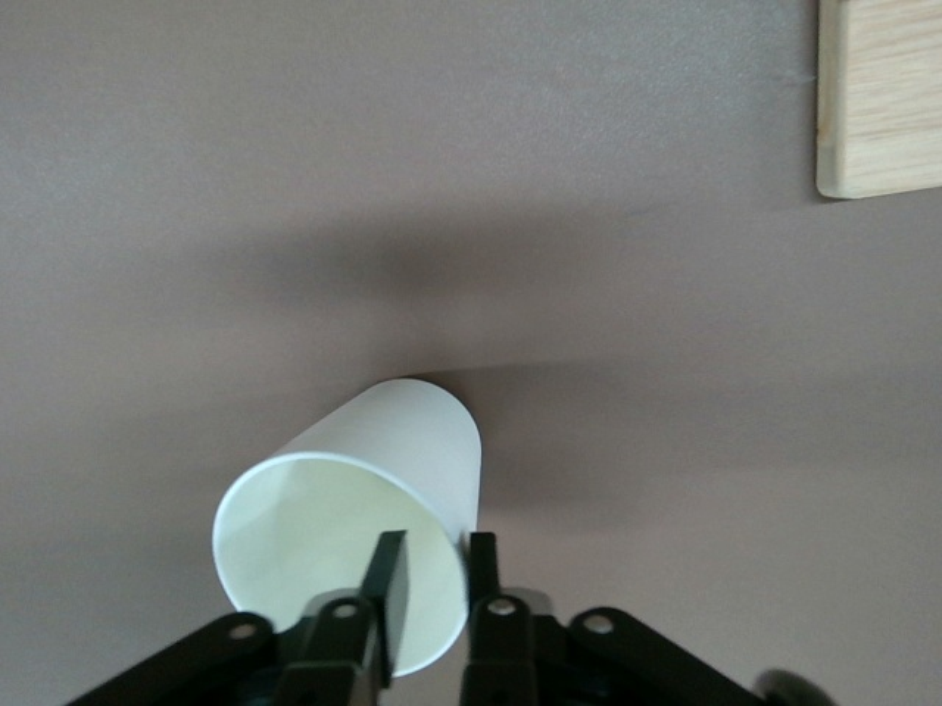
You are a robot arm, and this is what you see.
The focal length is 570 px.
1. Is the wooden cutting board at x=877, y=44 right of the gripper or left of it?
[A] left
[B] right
B
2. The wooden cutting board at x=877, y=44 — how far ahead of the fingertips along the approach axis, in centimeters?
1.8 centimeters
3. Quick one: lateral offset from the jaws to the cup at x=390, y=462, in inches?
Left: 0.4 inches
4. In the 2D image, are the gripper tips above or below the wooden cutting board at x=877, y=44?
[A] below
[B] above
A
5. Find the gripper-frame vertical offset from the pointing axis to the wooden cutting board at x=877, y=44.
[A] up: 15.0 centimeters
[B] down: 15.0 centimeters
A
